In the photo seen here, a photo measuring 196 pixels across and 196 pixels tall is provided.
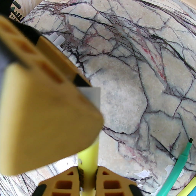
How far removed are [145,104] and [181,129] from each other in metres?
0.07

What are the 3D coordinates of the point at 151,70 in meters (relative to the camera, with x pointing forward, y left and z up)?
(0.183, -0.084, 0.043)

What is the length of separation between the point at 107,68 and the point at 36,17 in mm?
315

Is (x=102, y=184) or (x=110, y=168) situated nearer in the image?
(x=102, y=184)

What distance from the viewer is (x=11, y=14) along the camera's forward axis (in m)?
0.34

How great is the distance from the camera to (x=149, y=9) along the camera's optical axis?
216 mm

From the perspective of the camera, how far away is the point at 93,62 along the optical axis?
0.21 m

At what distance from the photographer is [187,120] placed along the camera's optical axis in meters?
0.15

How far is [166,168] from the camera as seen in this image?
0.461 feet

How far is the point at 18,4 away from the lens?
0.33m

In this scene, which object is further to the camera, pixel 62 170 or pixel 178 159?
pixel 62 170

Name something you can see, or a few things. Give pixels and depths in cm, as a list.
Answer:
- yellow marker [89, 153]: 7.7 cm

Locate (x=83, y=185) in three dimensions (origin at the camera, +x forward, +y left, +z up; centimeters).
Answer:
(8.1, 1.0, -6.7)

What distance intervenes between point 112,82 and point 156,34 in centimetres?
12.9

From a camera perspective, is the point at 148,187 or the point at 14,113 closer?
the point at 14,113

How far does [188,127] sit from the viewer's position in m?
0.15

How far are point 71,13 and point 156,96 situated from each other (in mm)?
275

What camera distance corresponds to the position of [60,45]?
24.0 cm
